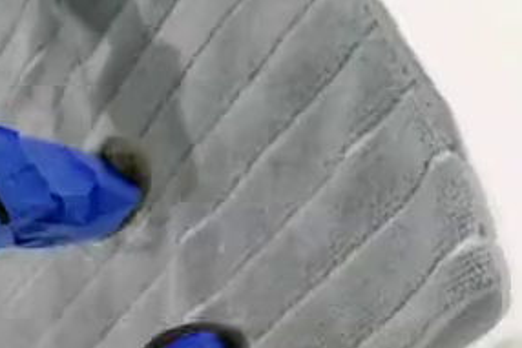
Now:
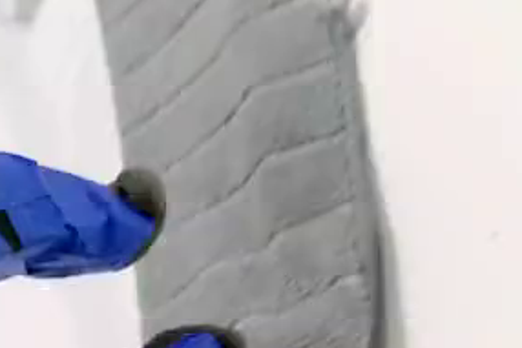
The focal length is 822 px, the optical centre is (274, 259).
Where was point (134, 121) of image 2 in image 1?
hidden
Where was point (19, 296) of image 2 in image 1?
out of view
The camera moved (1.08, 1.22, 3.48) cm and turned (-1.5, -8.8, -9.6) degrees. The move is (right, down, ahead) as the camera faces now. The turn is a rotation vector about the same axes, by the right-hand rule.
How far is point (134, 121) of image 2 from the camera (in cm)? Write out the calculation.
Match in image 1: hidden, so can't triangulate
Depth ≈ 34.2 cm
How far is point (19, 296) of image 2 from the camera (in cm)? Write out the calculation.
Match in image 1: out of view, so can't triangulate
Depth ≈ 41.5 cm
